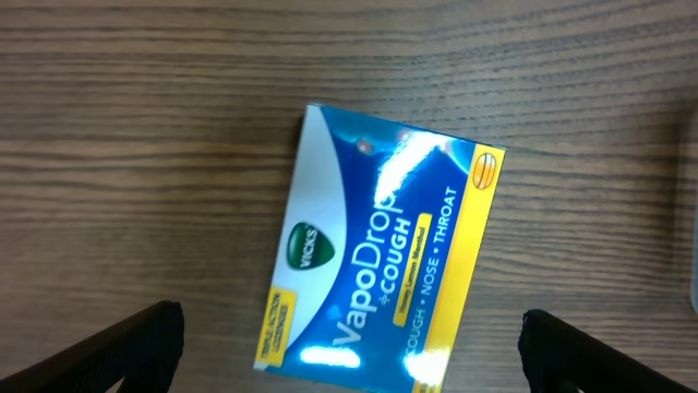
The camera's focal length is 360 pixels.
What's the distance to the spot at pixel (190, 158) from the camera position in centimeters?
Answer: The depth is 16.6 cm.
What's the distance to the spot at pixel (123, 117) from the camera position in centimeters?
Answer: The depth is 16.4 cm.
What's the distance to the spot at pixel (43, 251) from the camera position in centimeters?
Answer: The depth is 17.0 cm.
What's the distance to the spot at pixel (639, 325) from the camera position in centimeters?
Answer: The depth is 17.4 cm.
What's the distance to the spot at pixel (46, 230) from the camera position in centimeters?
Answer: The depth is 16.9 cm.
